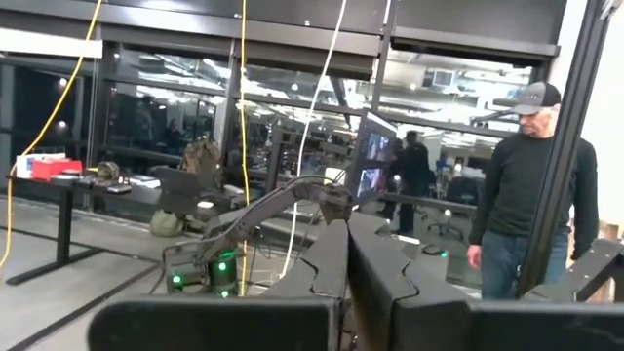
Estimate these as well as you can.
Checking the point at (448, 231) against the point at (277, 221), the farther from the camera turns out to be the point at (448, 231).
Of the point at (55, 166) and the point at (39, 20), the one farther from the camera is the point at (39, 20).
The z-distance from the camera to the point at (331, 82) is 3.40 m.
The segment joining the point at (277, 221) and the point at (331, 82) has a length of 2.43 m.
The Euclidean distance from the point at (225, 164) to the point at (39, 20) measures 2.80 m.
